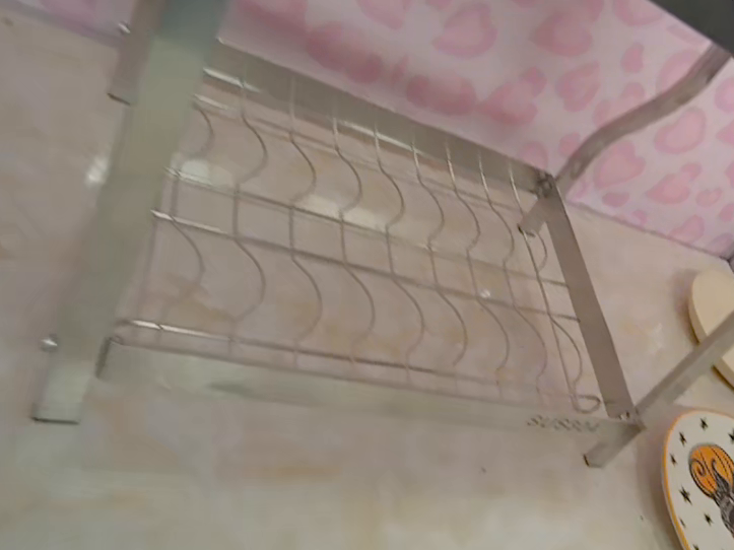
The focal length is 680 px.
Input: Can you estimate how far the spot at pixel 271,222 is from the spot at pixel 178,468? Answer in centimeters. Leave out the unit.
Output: 20.6
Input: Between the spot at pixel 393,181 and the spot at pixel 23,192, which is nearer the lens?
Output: spot at pixel 23,192
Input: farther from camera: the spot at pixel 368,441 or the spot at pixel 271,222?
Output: spot at pixel 271,222
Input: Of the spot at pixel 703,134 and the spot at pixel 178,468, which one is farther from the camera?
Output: spot at pixel 703,134
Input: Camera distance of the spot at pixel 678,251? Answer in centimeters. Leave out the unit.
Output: 86.7
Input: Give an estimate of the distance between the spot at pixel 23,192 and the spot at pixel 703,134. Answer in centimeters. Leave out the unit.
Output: 69.7
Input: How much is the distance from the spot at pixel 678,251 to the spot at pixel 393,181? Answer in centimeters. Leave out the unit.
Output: 44.6
